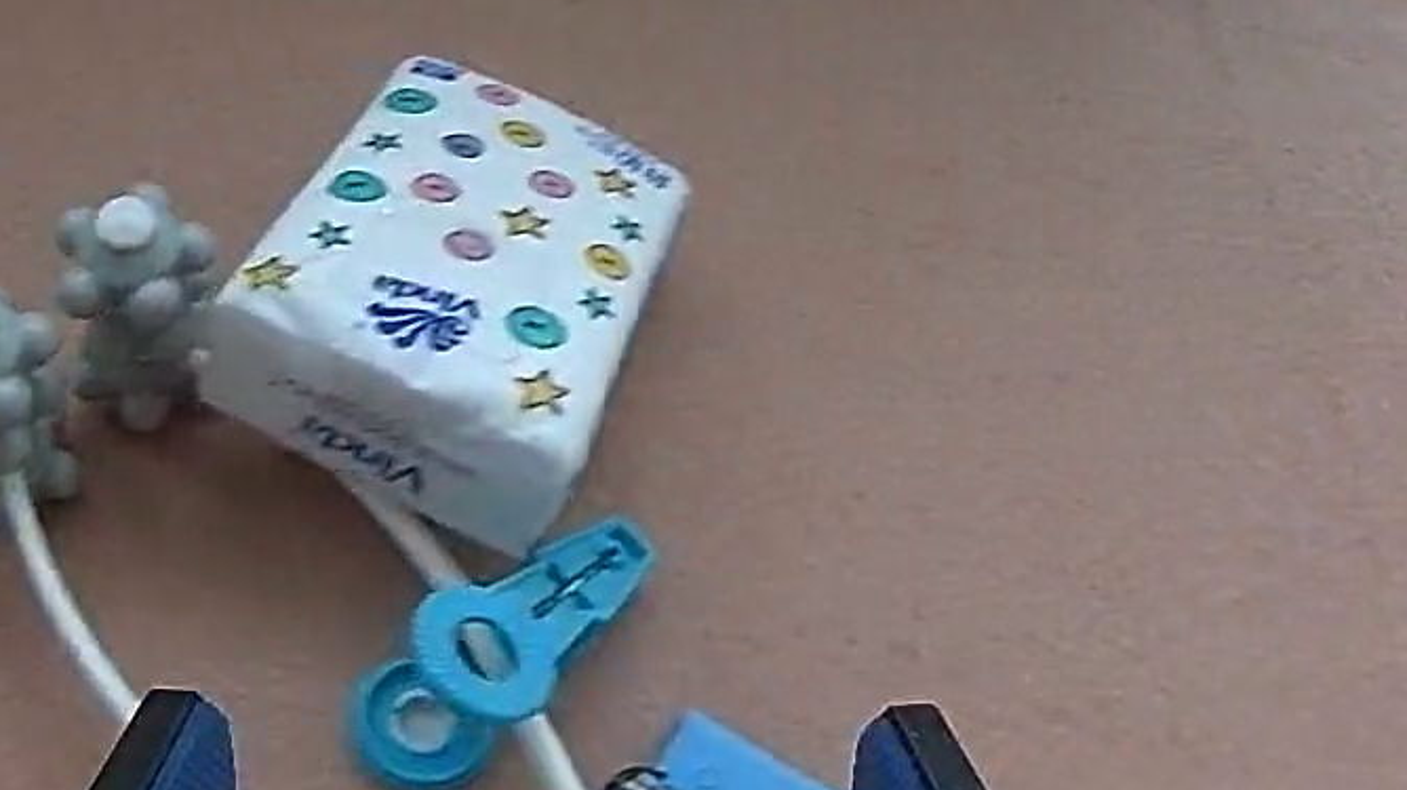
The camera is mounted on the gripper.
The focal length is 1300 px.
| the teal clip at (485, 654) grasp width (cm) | 2.2 |
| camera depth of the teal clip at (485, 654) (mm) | 179 |
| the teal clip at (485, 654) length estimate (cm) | 4.7 |
